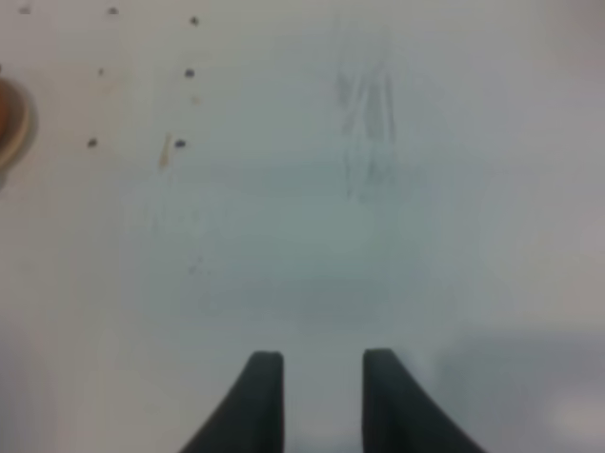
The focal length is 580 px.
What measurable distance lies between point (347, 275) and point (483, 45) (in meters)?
0.25

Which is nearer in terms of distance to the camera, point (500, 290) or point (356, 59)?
point (500, 290)

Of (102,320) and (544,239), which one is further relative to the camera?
(544,239)

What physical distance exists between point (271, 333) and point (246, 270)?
4.7 cm

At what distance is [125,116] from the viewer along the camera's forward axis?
45.0 cm

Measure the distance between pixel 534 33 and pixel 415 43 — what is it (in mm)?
105

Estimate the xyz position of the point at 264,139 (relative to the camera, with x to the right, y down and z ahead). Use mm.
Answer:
(-29, -67, 444)

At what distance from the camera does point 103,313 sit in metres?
0.37

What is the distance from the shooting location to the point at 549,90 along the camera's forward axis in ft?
1.56

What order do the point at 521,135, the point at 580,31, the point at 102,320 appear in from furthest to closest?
1. the point at 580,31
2. the point at 521,135
3. the point at 102,320

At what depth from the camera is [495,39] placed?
1.656ft

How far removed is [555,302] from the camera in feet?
1.26

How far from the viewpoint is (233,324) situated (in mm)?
372

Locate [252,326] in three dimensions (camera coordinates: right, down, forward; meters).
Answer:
(-0.032, 0.064, 0.372)

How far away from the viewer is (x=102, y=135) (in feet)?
1.44

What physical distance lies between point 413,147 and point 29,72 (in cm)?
30.9

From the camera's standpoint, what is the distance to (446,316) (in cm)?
37.8

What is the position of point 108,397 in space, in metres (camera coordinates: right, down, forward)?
(-0.115, 0.101, 0.347)

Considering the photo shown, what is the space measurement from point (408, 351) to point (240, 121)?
8.47 inches

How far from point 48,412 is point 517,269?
1.014 ft

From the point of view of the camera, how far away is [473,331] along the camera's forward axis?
1.226ft

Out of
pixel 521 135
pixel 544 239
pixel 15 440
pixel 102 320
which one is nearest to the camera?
pixel 15 440

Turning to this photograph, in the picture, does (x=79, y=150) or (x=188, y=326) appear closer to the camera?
(x=188, y=326)
